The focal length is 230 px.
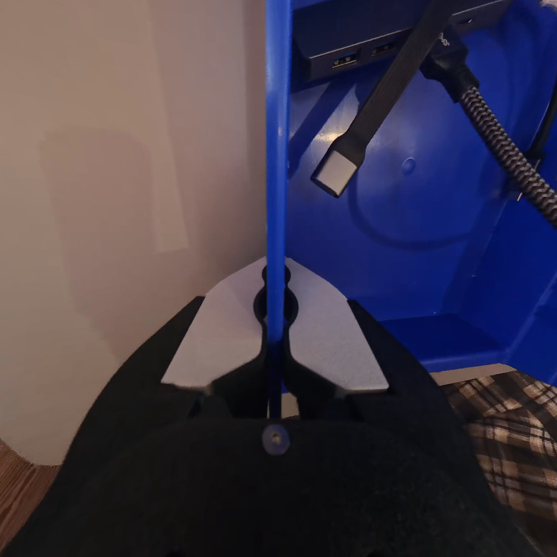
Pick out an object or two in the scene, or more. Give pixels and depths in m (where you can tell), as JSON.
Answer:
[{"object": "glossy blue plastic bin", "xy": [422, 241], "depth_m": 0.185}, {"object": "grey-and-black braided cable", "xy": [506, 150]}]

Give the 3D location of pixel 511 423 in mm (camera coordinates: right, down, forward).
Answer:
(323, 201, 324)

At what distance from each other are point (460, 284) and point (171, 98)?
0.258 metres

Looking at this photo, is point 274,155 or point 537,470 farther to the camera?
point 537,470

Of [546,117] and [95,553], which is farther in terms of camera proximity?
[546,117]

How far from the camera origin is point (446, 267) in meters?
0.200

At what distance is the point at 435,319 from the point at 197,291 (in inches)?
8.49

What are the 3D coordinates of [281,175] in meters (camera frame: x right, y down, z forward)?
(0.001, -0.027, 0.062)

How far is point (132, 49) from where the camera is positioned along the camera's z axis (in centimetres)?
11.0

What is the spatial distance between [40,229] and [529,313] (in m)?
0.335

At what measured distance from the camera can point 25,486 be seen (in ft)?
1.025

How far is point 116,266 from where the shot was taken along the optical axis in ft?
0.507

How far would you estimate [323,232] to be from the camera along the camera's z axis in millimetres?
169

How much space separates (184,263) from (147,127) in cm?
8.0

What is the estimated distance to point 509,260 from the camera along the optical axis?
0.184m

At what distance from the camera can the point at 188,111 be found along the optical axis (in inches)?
4.91

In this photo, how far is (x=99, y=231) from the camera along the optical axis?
14.3 cm

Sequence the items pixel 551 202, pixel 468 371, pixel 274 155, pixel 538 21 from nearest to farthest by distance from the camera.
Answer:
pixel 274 155 → pixel 551 202 → pixel 538 21 → pixel 468 371
